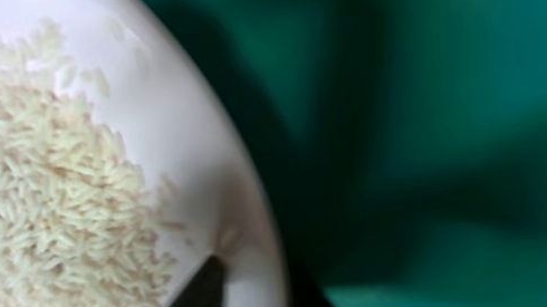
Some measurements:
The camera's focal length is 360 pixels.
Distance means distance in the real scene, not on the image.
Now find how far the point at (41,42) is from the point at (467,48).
9 cm

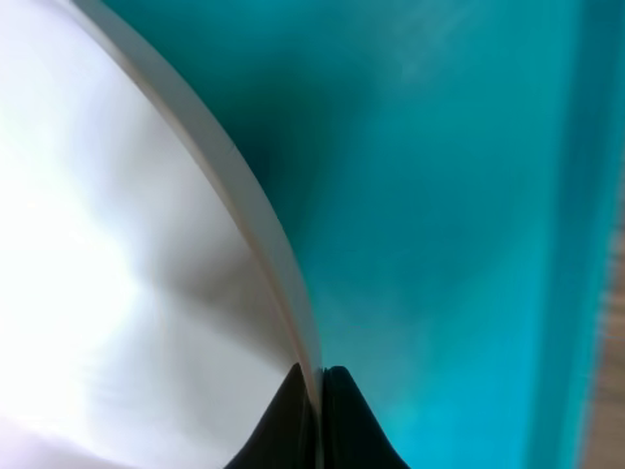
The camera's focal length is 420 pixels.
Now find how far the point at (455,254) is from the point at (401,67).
8 cm

